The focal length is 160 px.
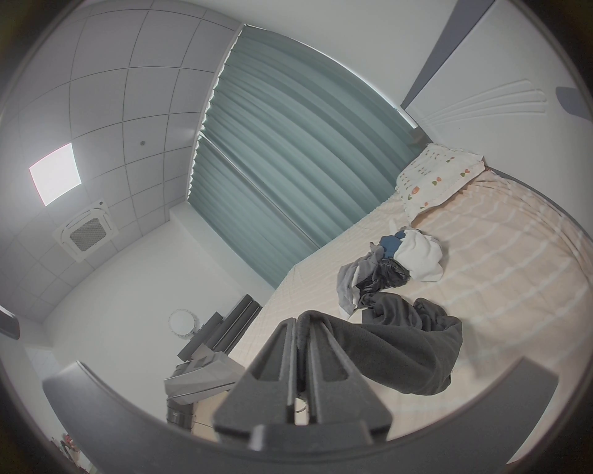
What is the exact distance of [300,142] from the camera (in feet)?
5.137

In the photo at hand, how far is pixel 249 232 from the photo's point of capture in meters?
2.715

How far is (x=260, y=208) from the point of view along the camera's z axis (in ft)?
7.593

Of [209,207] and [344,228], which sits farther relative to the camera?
[209,207]

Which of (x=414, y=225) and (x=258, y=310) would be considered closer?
(x=414, y=225)

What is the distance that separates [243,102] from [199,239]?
253.2 cm

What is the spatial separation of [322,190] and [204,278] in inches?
109.98

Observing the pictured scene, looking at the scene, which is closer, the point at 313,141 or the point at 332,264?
the point at 332,264

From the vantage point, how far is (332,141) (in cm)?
143.1

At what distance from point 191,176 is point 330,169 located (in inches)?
104.01

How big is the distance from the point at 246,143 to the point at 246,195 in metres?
0.751

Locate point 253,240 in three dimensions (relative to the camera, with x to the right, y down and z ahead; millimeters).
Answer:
(-742, 61, 2787)

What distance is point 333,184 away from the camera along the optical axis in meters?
1.673

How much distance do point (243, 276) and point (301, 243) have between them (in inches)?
60.24

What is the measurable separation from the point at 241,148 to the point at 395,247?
6.985 feet

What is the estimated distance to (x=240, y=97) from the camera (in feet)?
4.947

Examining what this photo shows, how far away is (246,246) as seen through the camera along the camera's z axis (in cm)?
297.6

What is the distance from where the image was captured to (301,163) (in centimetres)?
169.6

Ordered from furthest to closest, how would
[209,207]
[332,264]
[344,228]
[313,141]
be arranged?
[209,207] → [344,228] → [313,141] → [332,264]

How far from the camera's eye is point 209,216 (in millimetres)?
3040

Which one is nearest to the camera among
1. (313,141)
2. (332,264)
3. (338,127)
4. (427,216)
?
(427,216)

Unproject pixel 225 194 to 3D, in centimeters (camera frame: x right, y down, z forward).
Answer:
(-116.5, -70.8, 248.8)

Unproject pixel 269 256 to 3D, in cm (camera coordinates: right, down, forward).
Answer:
(-46.5, 34.7, 282.1)
